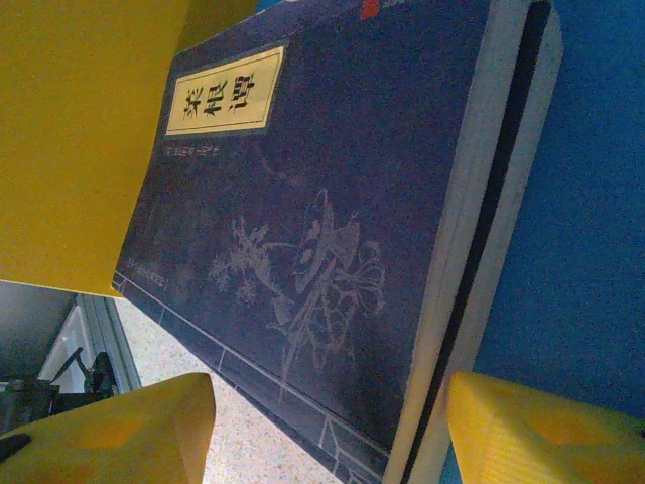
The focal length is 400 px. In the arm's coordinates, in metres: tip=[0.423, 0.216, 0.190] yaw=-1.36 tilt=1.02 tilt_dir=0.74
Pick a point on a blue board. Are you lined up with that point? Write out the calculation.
Blue board: at (584, 201)
Where the gripper would land if it went straight down: (337, 392)
Error right in the picture: about 0.057 m
Error up in the picture: about 0.042 m
Picture right, in the arm's axes = (cos(yaw), sin(yaw)) = (cos(-1.36), sin(-1.36)) = (0.209, -0.978)
Picture up, in the arm's axes = (-sin(yaw), cos(yaw)) = (0.978, 0.209)
Move = error right * picture right + error up * picture up = 0.057 * (0.209, -0.978) + 0.042 * (0.978, 0.209) = (0.053, -0.047) m
Goal = tip + move = (0.423, 0.216) + (0.053, -0.047) = (0.476, 0.169) m
Distance to move = sqrt(0.053^2 + (-0.047)^2) = 0.071 m
Lined up (within 0.02 m)? 0.071 >= 0.02, so no
